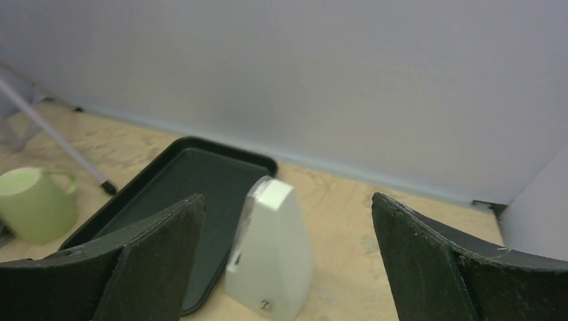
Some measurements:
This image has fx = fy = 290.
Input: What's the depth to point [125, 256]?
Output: 7.8cm
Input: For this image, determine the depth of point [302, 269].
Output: 37.0cm
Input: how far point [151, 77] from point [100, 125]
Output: 18.5cm
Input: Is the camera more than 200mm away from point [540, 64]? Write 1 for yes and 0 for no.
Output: 1
